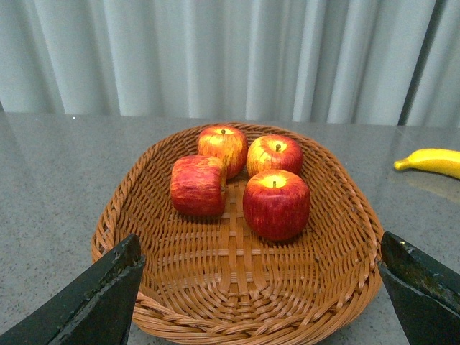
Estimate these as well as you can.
toward the apple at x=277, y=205, the camera-relative depth direction for the banana: closer
Pushing the wicker basket at x=219, y=285 to the banana moves it, in depth from the camera, farther
In image terms, the vertical direction the banana must move to reach the wicker basket at x=219, y=285 is down.
Looking at the image, the wicker basket at x=219, y=285 is positioned relative to the apple in this vertical direction: down.
